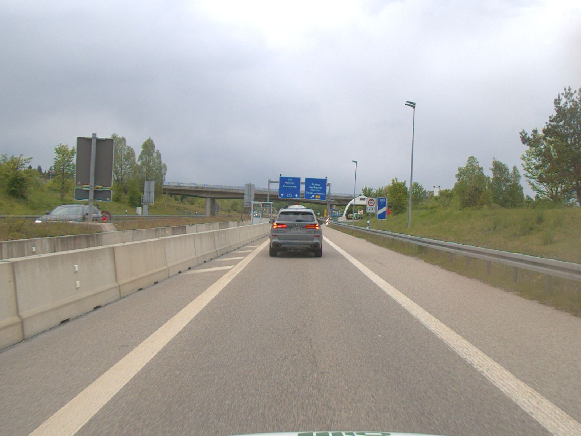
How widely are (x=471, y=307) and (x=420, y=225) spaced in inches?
1581

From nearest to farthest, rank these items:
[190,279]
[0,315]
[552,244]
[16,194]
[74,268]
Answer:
1. [0,315]
2. [74,268]
3. [190,279]
4. [552,244]
5. [16,194]

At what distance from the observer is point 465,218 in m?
42.5

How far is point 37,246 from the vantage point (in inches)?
549

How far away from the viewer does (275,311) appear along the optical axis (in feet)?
31.1

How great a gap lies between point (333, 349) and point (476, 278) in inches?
372

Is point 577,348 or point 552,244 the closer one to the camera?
point 577,348

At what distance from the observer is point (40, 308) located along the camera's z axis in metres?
7.50

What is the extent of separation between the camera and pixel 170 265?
46.3 feet

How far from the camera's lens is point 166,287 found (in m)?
12.3

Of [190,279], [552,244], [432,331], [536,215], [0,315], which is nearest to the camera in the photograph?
[0,315]

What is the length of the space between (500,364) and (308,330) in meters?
2.69

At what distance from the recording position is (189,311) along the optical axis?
9235 mm

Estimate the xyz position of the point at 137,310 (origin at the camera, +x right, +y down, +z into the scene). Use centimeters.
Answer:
(-241, 139, 933)

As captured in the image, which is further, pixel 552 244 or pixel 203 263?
pixel 552 244

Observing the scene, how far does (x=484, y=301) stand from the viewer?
35.4 ft

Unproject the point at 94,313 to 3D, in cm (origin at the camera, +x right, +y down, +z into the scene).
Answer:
(-294, 137, 897)

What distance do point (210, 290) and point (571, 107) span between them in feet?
101

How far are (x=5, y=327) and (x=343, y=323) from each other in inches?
171

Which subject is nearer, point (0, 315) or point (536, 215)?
point (0, 315)

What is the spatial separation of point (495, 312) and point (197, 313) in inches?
190

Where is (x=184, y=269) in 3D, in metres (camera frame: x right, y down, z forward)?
(-2.80, 1.30, 15.64)

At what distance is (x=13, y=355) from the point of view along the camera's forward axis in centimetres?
638
